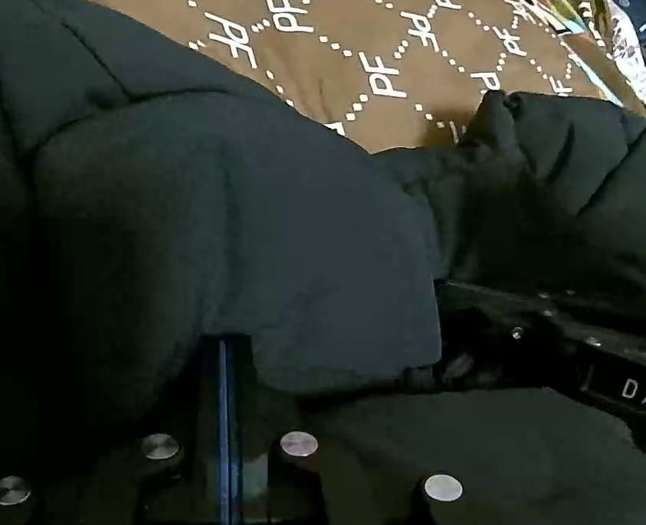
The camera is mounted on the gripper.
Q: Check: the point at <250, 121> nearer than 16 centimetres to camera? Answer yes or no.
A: Yes
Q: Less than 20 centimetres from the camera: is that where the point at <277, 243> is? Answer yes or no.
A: Yes
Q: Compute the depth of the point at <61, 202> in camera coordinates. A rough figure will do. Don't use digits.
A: Nine centimetres
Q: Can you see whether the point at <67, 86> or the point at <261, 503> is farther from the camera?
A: The point at <67, 86>
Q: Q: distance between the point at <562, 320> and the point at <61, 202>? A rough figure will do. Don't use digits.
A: Sixteen centimetres
